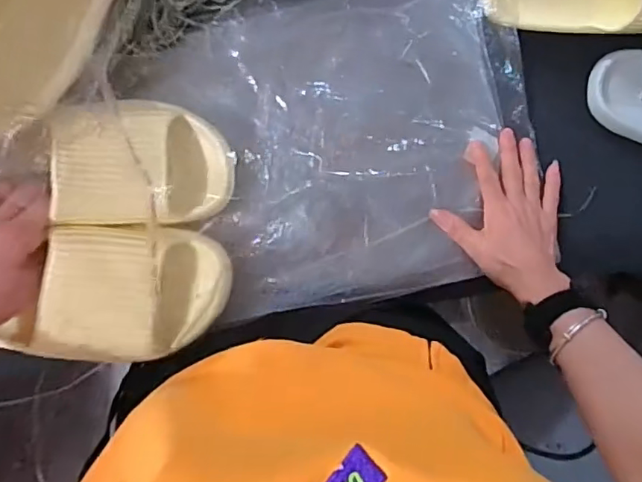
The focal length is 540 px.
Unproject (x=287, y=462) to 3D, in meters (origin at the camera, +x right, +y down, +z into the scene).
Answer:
(-0.009, 0.073, 0.200)

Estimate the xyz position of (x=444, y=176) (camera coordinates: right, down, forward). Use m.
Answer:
(0.123, -0.064, 0.506)

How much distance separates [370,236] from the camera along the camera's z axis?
0.515 metres

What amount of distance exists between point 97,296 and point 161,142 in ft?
0.403

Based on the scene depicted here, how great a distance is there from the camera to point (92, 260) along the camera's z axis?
430 millimetres

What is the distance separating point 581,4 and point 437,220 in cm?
26.0

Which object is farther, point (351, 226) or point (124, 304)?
point (351, 226)

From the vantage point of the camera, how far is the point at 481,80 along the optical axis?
497 mm

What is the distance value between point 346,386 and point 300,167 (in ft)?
0.849

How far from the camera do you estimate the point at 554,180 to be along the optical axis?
49.8cm

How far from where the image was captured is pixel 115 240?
1.441ft

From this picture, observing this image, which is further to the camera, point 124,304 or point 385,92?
point 385,92

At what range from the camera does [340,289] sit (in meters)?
0.518

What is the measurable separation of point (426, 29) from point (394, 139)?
0.111 m

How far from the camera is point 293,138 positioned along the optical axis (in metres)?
0.509

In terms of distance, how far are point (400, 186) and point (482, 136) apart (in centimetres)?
9.8

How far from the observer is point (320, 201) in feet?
1.694

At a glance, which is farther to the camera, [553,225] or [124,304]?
[553,225]

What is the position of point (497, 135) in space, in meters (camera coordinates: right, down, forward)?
(0.178, -0.106, 0.505)

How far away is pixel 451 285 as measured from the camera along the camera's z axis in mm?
515

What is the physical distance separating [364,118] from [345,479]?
14.65 inches
